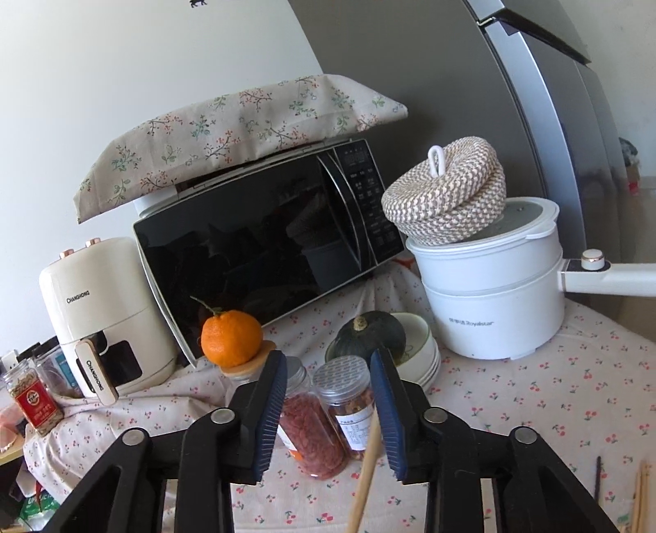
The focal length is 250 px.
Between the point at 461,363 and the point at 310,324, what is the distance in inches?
11.30

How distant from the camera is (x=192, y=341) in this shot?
0.446 meters

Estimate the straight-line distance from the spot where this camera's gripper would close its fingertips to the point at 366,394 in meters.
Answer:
0.186

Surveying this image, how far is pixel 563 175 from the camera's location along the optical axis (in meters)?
0.391

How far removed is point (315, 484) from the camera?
29.2cm

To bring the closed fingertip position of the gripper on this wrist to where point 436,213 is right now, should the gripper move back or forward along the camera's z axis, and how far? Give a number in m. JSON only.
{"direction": "forward", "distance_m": 0.182}

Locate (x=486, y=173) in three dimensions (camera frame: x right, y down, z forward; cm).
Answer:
(17.5, -11.4, 29.4)

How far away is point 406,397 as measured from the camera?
0.277ft

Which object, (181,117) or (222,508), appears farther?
(181,117)

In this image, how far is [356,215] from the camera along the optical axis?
0.553 metres

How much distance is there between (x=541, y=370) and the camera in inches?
12.31

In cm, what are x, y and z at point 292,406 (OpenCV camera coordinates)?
(-3.6, 12.6, 27.4)

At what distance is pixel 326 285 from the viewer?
0.551 meters

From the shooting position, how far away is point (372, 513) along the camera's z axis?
23.2 centimetres

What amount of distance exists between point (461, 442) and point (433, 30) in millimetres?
693

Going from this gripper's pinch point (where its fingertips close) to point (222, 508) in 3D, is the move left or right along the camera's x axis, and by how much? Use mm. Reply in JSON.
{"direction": "left", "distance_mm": 22}

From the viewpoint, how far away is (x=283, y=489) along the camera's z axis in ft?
0.964

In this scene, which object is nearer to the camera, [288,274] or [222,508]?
[222,508]

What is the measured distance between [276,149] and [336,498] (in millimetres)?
503

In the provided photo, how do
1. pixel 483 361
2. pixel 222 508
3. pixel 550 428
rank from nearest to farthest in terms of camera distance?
pixel 222 508 → pixel 550 428 → pixel 483 361

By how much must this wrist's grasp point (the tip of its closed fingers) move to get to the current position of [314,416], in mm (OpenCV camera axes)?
(-17, 106, 156)

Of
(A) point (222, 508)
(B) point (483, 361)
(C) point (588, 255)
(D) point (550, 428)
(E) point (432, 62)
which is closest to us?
(A) point (222, 508)

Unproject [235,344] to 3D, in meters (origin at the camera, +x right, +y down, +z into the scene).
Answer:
(-0.115, 0.084, 0.355)

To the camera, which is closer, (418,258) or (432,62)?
(418,258)

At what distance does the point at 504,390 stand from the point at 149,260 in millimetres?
531

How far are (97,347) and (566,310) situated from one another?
0.792m

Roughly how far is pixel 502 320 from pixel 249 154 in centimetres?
44.4
